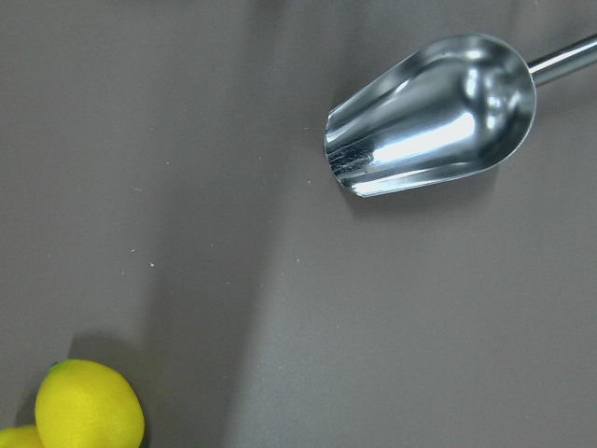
What is the depth value of the surface at (540, 312)? about 33.2 cm
Need depth of the surface at (187, 118) from the camera. about 34.3 cm
Report the depth value at the metal scoop at (433, 118). about 30.8 cm
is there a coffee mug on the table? no, there's no mug in view
How far are the metal scoop at (433, 118) and the surface at (213, 71) from each other? about 17.3 cm
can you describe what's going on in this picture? it's a view looking down at a plain grey surface with a shiny metal scoop at the upper right. a couple of yellow, lemon-like objects sit in the bottom left corner. most of the surface is empty, with a few tiny specks and some soft shadows.
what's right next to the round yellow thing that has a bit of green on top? there's another yellow object beside it, partly cut off at the bottom left corner.
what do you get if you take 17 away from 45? 28
